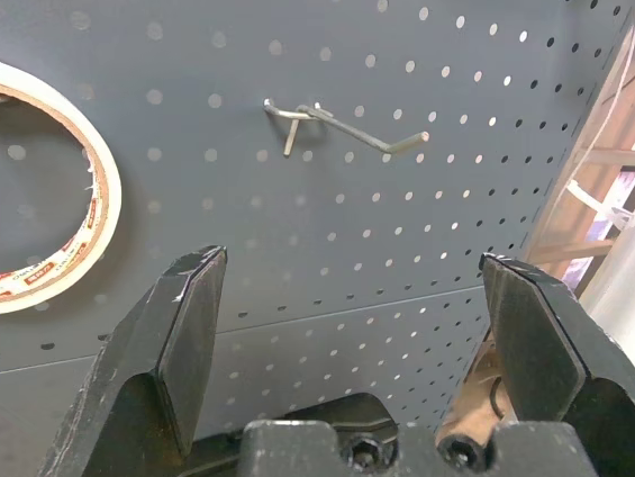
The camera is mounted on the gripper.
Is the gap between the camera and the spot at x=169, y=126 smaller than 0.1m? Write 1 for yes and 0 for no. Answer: 0
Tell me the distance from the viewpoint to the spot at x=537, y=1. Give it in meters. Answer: Approximately 0.249m.
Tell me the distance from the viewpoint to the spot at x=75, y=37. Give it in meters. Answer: Approximately 0.165m.
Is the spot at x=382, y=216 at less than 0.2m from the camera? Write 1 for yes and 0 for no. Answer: 0
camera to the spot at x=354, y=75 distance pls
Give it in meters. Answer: Approximately 0.222m.
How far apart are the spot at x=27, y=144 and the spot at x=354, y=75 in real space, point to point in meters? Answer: Approximately 0.147m.
